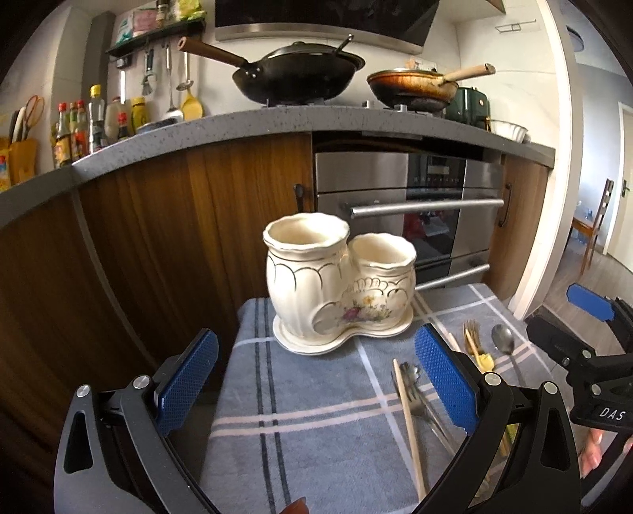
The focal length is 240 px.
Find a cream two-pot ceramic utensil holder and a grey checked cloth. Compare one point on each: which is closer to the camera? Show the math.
Cream two-pot ceramic utensil holder: pixel (326, 286), depth ≈ 22.7 cm
Grey checked cloth: pixel (317, 429), depth ≈ 20.1 cm
Comparison: 20.1 < 22.7
Closer: grey checked cloth
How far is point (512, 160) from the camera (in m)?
0.53
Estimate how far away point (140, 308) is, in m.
0.43
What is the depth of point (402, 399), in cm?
20.8
